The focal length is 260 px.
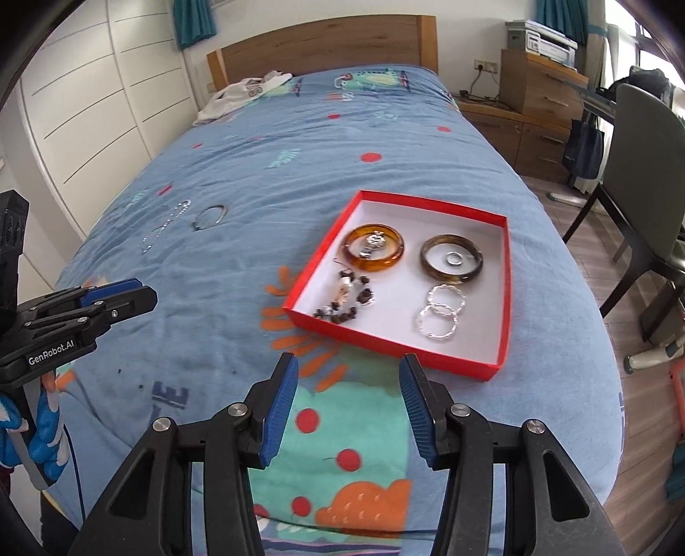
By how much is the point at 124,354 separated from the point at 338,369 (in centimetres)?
31.8

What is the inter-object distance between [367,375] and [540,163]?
1.821m

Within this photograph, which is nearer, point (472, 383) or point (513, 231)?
point (472, 383)

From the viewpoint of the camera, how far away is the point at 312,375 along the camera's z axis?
0.237 meters

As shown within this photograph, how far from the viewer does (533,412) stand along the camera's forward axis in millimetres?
176

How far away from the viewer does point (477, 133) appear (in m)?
0.634

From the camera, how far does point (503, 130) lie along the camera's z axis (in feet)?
3.768

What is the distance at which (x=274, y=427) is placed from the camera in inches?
2.97

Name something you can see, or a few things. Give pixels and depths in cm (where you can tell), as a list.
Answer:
- bead bracelet [346,299]
- silver chain [158,231]
- dark brown bangle [425,261]
- red box [394,350]: 22.2 cm
- silver bangle [220,213]
- dark chair [642,170]

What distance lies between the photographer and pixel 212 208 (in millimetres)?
443

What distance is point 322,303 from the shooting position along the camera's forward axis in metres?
0.285

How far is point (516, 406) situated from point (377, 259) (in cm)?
21.4

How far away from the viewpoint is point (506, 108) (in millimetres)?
1100

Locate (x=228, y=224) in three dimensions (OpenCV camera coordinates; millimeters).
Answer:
(-198, -111, 395)

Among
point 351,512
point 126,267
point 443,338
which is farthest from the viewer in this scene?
point 126,267

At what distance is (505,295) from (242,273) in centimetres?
30.7

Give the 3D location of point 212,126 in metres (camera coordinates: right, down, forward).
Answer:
(-0.662, -0.805, 0.976)

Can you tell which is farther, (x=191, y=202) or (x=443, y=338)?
(x=191, y=202)
